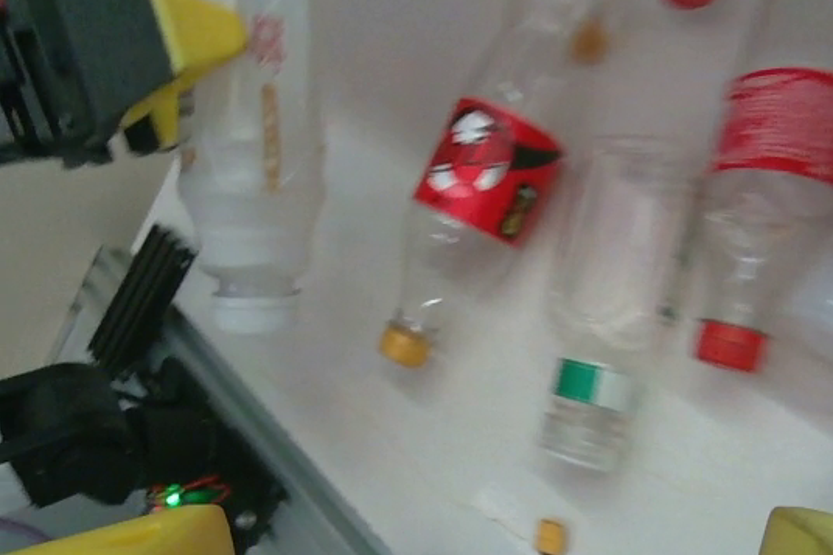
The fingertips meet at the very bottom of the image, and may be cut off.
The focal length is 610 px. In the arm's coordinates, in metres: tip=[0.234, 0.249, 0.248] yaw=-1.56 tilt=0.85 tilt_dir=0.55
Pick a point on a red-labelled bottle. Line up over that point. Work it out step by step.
Red-labelled bottle: pixel (488, 178)
Where the gripper would land: (745, 490)
Gap right in the picture ≈ -0.106 m
Gap up in the picture ≈ 0.160 m
Picture right, in the arm's axes = (cos(yaw), sin(yaw)) = (cos(-1.56), sin(-1.56)) = (0.011, -1.000)
Picture up, in the arm's axes = (-sin(yaw), cos(yaw)) = (1.000, 0.011)
Move = gap right * picture right + gap up * picture up = -0.106 * (0.011, -1.000) + 0.160 * (1.000, 0.011) = (0.159, 0.108) m
New position = tip + move = (0.234, 0.249) + (0.159, 0.108) = (0.393, 0.357) m
Length of the move = sqrt(0.159^2 + 0.108^2) = 0.192 m
Lined up to begin with (within 0.02 m)? 0.192 >= 0.02, so no
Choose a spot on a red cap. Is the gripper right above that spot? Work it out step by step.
Red cap: pixel (728, 345)
Where the gripper would land: (745, 490)
Gap right in the picture ≈ 0.005 m (as if seen from straight overhead; perspective puts the point's pixel left of the landing spot)
Gap up in the picture ≈ 0.062 m
Picture right, in the arm's axes = (cos(yaw), sin(yaw)) = (cos(-1.56), sin(-1.56)) = (0.011, -1.000)
Picture up, in the arm's axes = (-sin(yaw), cos(yaw)) = (1.000, 0.011)
Move = gap right * picture right + gap up * picture up = 0.005 * (0.011, -1.000) + 0.062 * (1.000, 0.011) = (0.062, -0.004) m
New position = tip + move = (0.234, 0.249) + (0.062, -0.004) = (0.296, 0.245) m
Length of the move = sqrt(0.062^2 + (-0.004)^2) = 0.062 m
Lined up (within 0.02 m)? 0.062 >= 0.02, so no
